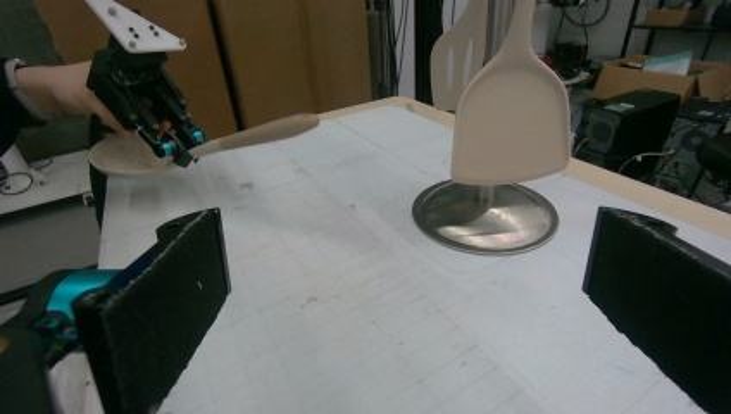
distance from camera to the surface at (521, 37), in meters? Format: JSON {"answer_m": 0.27}
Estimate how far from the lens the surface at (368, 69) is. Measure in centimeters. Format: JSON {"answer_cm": 210}
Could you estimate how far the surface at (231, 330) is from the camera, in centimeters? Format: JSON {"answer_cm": 29}
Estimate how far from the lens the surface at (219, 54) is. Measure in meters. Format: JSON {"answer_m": 1.80}
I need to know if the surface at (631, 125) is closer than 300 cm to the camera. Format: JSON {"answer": true}
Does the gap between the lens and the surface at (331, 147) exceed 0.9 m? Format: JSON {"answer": false}
